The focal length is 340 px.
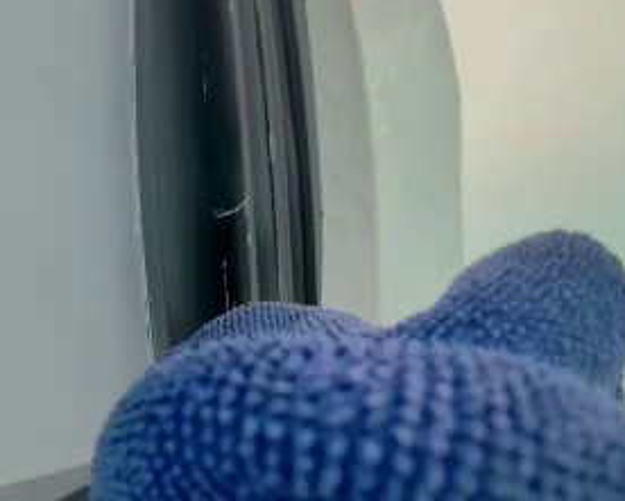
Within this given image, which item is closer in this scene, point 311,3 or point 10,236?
point 10,236

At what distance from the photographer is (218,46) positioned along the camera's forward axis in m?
0.18

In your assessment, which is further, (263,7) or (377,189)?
(377,189)

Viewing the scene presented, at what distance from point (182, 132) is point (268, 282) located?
96mm

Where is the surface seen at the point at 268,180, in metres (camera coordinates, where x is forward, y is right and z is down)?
(0.166, -0.021, -0.034)

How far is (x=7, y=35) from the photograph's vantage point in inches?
5.41

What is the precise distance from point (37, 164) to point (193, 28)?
0.404 feet

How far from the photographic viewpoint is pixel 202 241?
18.2 centimetres

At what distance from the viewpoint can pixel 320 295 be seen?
0.590 ft

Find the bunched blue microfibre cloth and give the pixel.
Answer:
(399, 474)

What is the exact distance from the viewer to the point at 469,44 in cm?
16.6

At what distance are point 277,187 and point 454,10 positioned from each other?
0.14 m

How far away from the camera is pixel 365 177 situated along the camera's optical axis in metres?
0.20

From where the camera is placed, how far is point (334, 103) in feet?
0.63

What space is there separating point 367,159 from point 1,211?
21.2cm

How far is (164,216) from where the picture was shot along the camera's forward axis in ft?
0.57

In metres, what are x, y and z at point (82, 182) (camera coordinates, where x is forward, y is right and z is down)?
(0.170, -0.132, -0.043)
